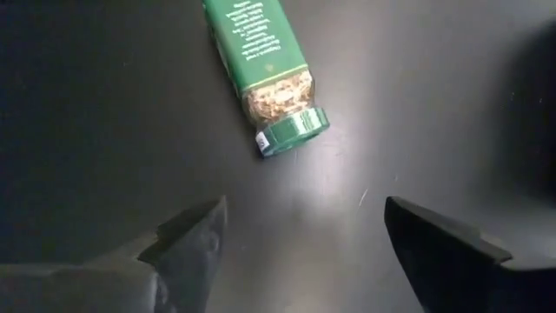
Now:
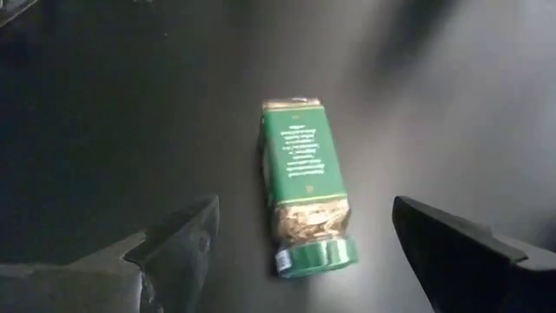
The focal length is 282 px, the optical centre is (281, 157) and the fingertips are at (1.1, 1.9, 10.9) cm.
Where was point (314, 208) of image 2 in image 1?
[278, 86]
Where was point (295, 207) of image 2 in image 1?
[261, 89]
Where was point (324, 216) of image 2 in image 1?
[290, 92]
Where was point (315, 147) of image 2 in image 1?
[266, 22]
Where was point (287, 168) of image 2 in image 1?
[243, 52]
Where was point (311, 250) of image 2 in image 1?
[286, 125]
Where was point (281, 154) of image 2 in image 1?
[234, 38]
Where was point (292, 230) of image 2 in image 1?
[263, 112]
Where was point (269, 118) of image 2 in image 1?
[210, 1]
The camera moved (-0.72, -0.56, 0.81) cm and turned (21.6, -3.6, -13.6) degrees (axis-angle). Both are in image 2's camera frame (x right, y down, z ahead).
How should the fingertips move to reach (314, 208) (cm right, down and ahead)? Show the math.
Same point in image 1: (278, 86)
Lens distortion: small
Without the rotation = (278, 86) rotated by (-21.6, 3.6, 13.6) degrees = (300, 196)
Disparity in x = 300 − 314 = -14 px
Pixels from centre = 300 − 281 = 19 px
Depth = (focal length × move right − pixels from centre × move ahead) ÷ disparity = (282 × (-0.72) − 19 × 0.81) ÷ (-14) = (-203.04 − 15.39) ÷ (-14) = -218.43 ÷ (-14) = 15.6 cm
Right of the camera = (x − centre x) × depth ÷ focal length = (314 − 281) × 15.6 ÷ 282 = 1.8 cm
Down from the camera = (y − centre y) × depth ÷ focal length = (208 − 157) × 15.6 ÷ 282 = 2.8 cm
Offset = (right, down, depth) − fingertips = (1.8, 2.8, 15.6) − (1.1, 1.9, 10.9) = (0.7, 0.9, 4.7) cm
Is that point where the fingertips would close? no
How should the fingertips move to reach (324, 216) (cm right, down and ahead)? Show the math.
Same point in image 1: (290, 92)
Lens distortion: small
Without the rotation = (290, 92) rotated by (-21.6, 3.6, 13.6) degrees = (310, 205)
Disparity in x = 310 − 324 = -14 px
Pixels from centre = 310 − 281 = 29 px
Depth = (focal length × move right − pixels from centre × move ahead) ÷ disparity = (282 × (-0.72) − 29 × 0.81) ÷ (-14) = (-203.04 − 23.49) ÷ (-14) = -226.53 ÷ (-14) = 16.2 cm
Right of the camera = (x − centre x) × depth ÷ focal length = (324 − 281) × 16.2 ÷ 282 = 2.5 cm
Down from the camera = (y − centre y) × depth ÷ focal length = (216 − 157) × 16.2 ÷ 282 = 3.4 cm
Offset = (right, down, depth) − fingertips = (2.5, 3.4, 16.2) − (1.1, 1.9, 10.9) = (1.4, 1.5, 5.3) cm
Is that point where the fingertips would close? no
